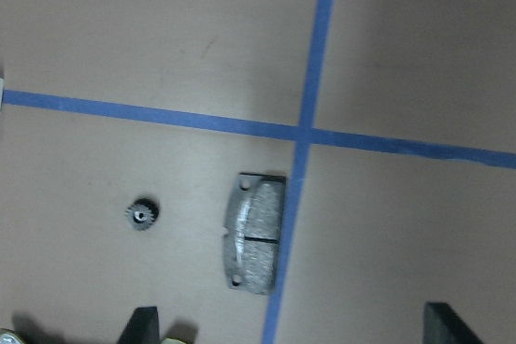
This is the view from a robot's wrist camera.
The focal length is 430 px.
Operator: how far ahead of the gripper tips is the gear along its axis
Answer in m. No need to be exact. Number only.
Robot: 0.15
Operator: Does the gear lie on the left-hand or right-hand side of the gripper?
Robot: left
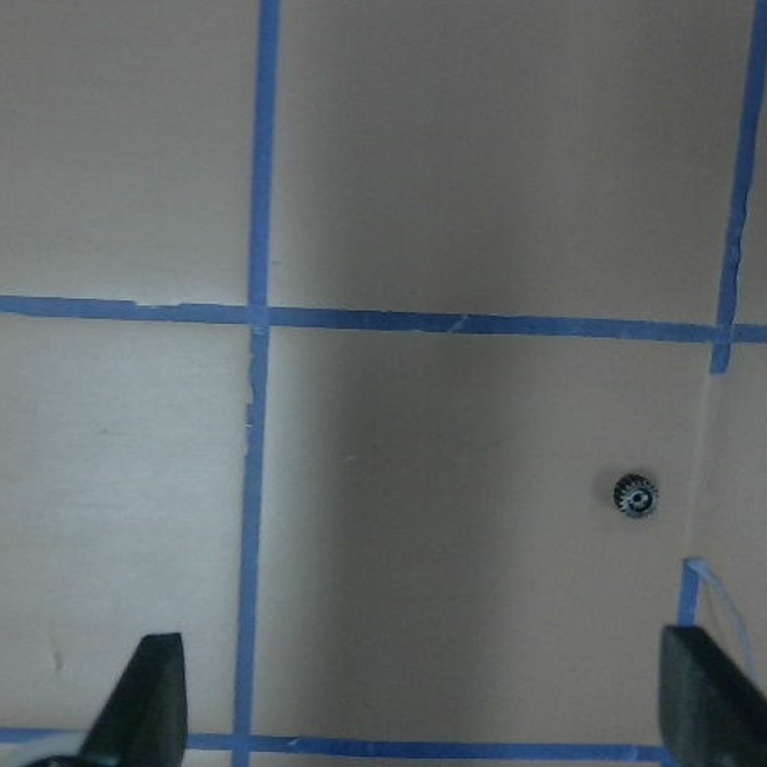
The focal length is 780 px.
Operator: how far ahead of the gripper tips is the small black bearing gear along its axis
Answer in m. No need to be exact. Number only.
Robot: 0.25
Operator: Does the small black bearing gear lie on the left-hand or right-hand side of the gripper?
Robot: right
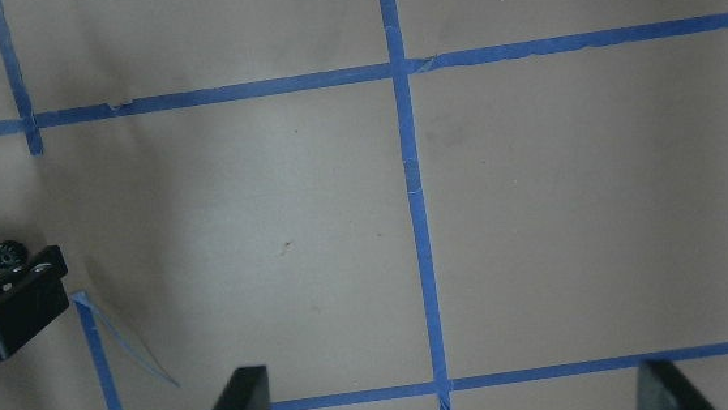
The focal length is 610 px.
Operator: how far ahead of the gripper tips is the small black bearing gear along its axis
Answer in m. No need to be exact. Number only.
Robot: 0.25
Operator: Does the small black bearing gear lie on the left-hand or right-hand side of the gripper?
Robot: left
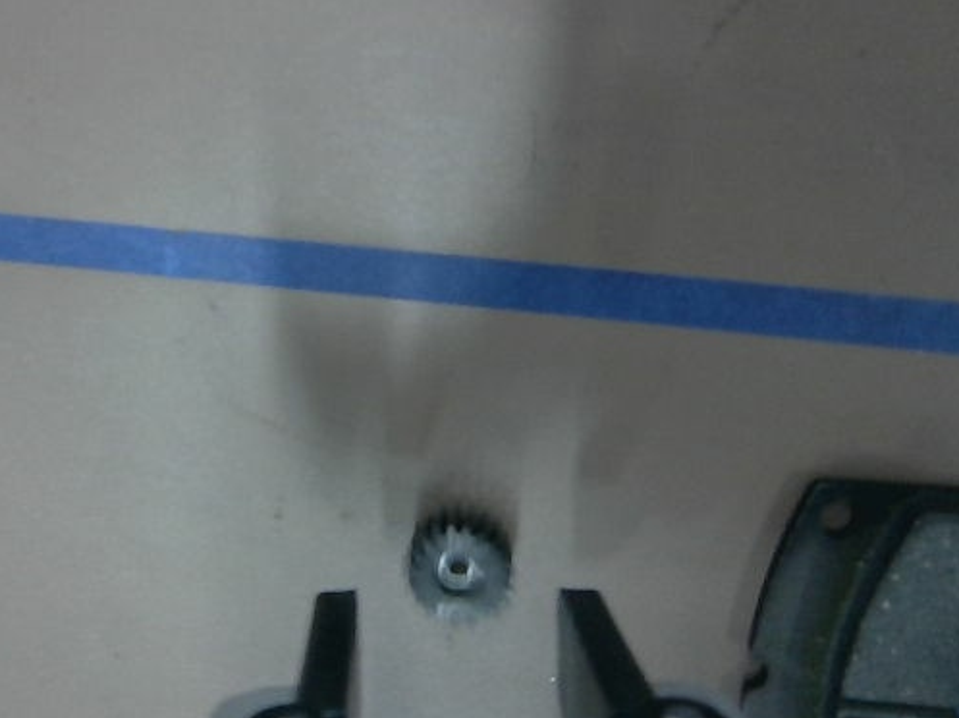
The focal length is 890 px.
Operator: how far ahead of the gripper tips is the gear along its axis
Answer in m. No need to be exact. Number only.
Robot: 0.03
